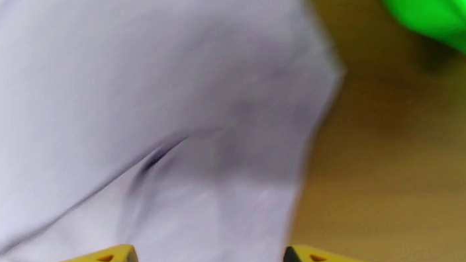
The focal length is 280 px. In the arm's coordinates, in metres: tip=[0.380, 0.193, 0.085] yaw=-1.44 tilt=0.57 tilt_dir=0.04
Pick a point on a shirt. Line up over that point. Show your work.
Shirt: pixel (126, 59)
Spot straight below the gripper: (217, 205)
Offset right in the picture ~ -0.055 m
Offset up in the picture ~ 0.089 m
Picture right, in the arm's axes = (cos(yaw), sin(yaw)) = (cos(-1.44), sin(-1.44)) = (0.130, -0.991)
Picture up, in the arm's axes = (-sin(yaw), cos(yaw)) = (0.991, 0.130)
Move = offset right * picture right + offset up * picture up = -0.055 * (0.130, -0.991) + 0.089 * (0.991, 0.130) = (0.081, 0.066) m
New position = tip + move = (0.380, 0.193) + (0.081, 0.066) = (0.461, 0.259) m
Distance to move = sqrt(0.081**2 + 0.066**2) = 0.104 m
Lined up before the move (within 0.02 m)? 0.104 >= 0.02, so no
